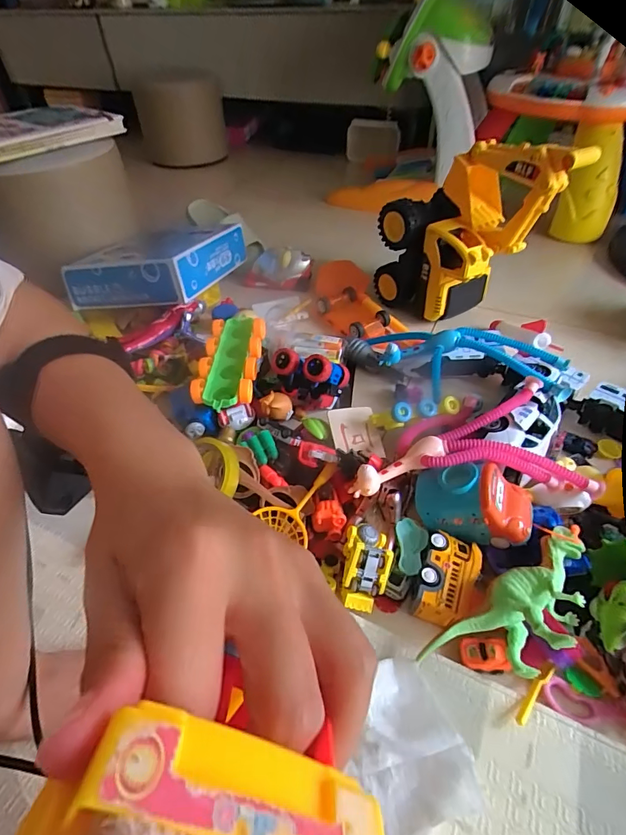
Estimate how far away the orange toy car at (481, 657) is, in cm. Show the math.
Edges: (459, 655), (506, 655)
Physical size ≈ 4.7 cm
Apparent size = 506 - 459 = 47 px
Focal length ≈ 430 px
Distance = focal length × physical size / apparent size = 430 × 4.7 / 47 = 43.0 cm
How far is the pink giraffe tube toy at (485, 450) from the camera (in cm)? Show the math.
Edges: (350, 488), (602, 490)
Physical size ≈ 30.5 cm
Apparent size = √((602 - 350)² + (490 - 488)²) = 252 px
Distance = focal length × physical size / apparent size = 430 × 30.5 / 252 = 52.0 cm
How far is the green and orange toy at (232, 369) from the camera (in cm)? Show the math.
Edges: (239, 314), (218, 413)
Physical size ≈ 15.2 cm
Apparent size = √((239 - 218)² + (413 - 314)²) = 101 px
Distance = focal length × physical size / apparent size = 430 × 15.2 / 101 = 64.7 cm
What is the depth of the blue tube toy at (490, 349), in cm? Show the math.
Edges: (362, 340), (566, 395)
Physical size ≈ 32.5 cm
Apparent size = √((566 - 362)² + (395 - 340)²) = 211 px
Distance = focal length × physical size / apparent size = 430 × 32.5 / 211 = 66.2 cm
